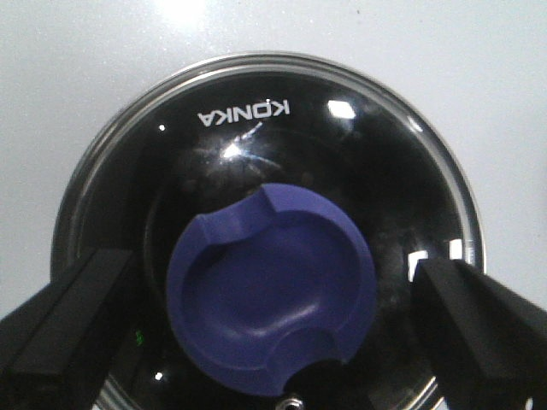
Question: Check if the spot at pixel (502, 190) is closer to camera than the spot at pixel (143, 292).
Answer: nope

Question: i need the depth for the spot at pixel (454, 127)
Answer: about 26.0 centimeters

Question: What is the direct line distance between the spot at pixel (14, 179) and the spot at pixel (502, 190)?
Answer: about 29.7 centimeters

Question: Estimate how far from the lens the spot at pixel (14, 179) is.
Answer: about 25.5 centimeters

